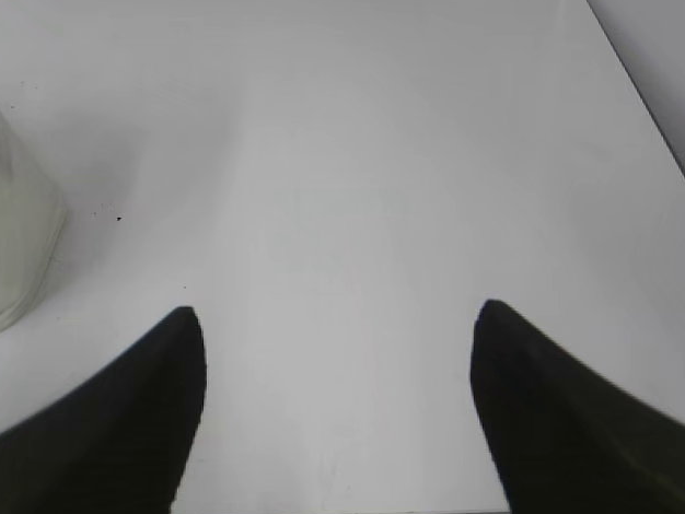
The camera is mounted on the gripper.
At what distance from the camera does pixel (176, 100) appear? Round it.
approximately 48 cm
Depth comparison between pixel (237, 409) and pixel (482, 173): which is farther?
pixel (482, 173)
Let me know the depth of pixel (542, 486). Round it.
approximately 9 cm
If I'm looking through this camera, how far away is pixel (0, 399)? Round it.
approximately 34 cm
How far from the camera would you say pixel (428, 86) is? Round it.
approximately 48 cm
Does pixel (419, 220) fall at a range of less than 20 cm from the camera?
no
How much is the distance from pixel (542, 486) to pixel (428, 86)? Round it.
approximately 44 cm
